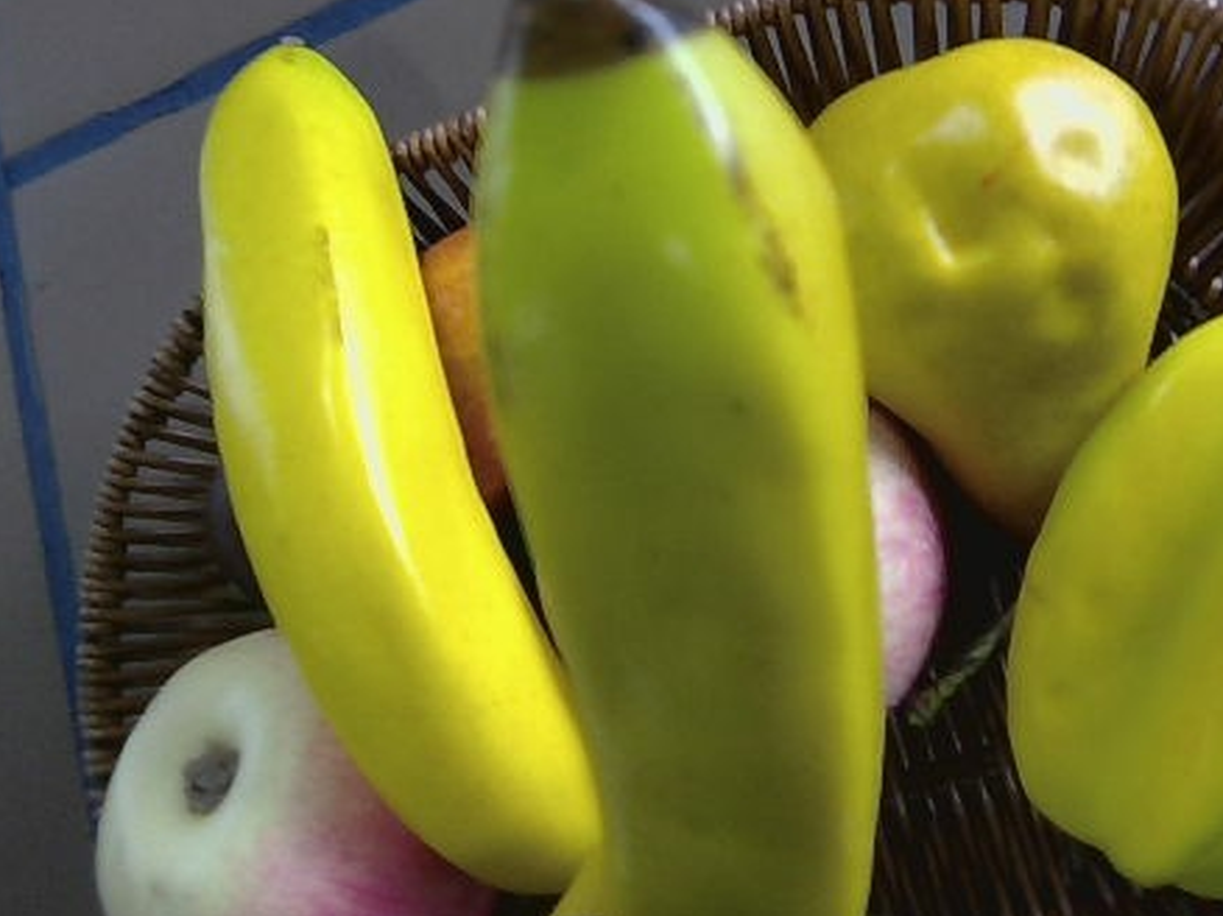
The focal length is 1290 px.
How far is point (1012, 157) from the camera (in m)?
0.21
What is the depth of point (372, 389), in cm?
22.1
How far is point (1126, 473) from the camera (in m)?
0.20
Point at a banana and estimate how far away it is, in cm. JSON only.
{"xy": [400, 607], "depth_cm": 20.6}
